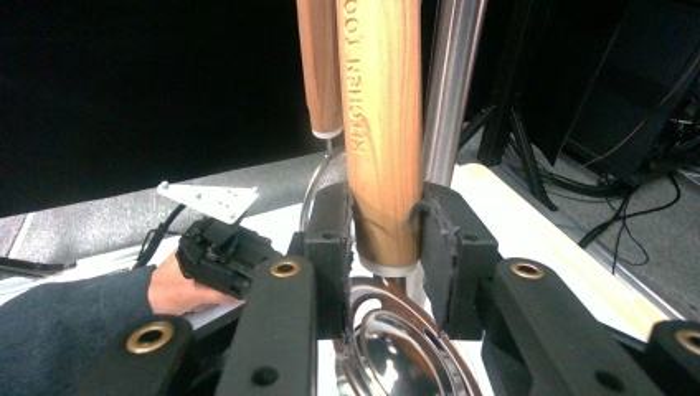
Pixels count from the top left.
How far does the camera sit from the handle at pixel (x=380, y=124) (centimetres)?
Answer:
around 9.1 cm
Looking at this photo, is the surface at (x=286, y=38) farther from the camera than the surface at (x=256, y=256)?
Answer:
yep
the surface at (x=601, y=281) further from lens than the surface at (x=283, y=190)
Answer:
nope
